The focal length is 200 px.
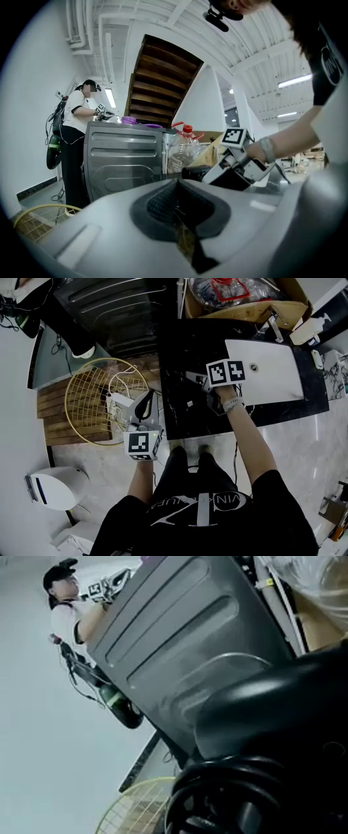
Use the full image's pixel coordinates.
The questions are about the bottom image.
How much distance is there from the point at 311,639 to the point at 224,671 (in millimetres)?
205

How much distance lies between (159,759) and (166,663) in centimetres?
154.0

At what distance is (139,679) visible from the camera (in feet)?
1.993

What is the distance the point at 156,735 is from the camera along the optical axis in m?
2.148

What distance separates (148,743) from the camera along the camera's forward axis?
203.9cm

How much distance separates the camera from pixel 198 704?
1.838ft

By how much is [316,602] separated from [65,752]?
5.936 feet

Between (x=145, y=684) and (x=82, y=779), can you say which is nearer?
(x=145, y=684)

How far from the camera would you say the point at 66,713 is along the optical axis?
168.2 cm

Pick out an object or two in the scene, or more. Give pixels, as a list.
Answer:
- black hair dryer (328, 705)

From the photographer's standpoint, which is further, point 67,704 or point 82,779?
point 67,704

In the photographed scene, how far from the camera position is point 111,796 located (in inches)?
62.99

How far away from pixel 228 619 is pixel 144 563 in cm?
20.8

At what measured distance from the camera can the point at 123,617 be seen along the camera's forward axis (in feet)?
1.628

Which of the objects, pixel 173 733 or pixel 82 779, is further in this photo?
pixel 82 779

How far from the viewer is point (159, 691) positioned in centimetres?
59.8

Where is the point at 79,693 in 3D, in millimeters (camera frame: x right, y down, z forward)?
(-858, -28, 1821)

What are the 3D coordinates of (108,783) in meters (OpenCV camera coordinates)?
(-0.595, 0.744, 1.641)
